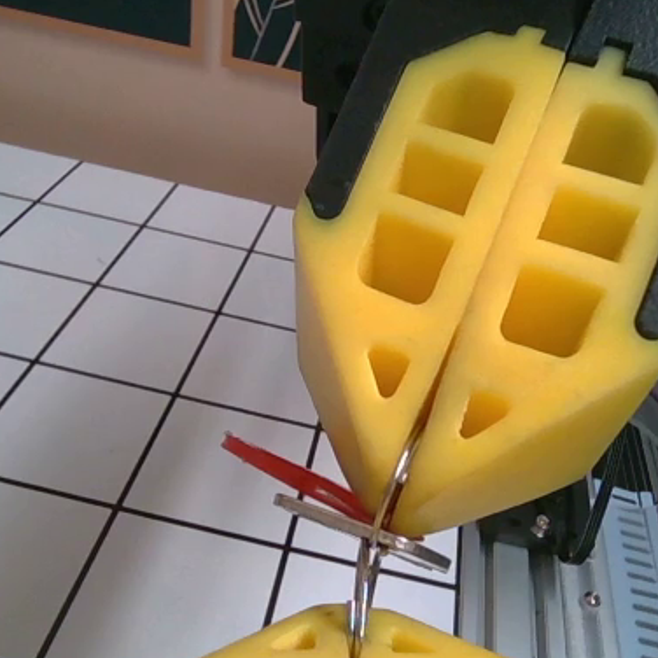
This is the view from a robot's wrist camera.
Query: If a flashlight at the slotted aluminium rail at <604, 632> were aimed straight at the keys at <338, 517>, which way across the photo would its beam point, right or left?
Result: Left
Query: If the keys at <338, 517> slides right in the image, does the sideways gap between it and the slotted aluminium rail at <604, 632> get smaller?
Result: Yes
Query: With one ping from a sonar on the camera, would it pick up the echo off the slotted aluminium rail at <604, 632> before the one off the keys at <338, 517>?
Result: No
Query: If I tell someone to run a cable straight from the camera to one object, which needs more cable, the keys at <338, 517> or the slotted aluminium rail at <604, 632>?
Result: The slotted aluminium rail
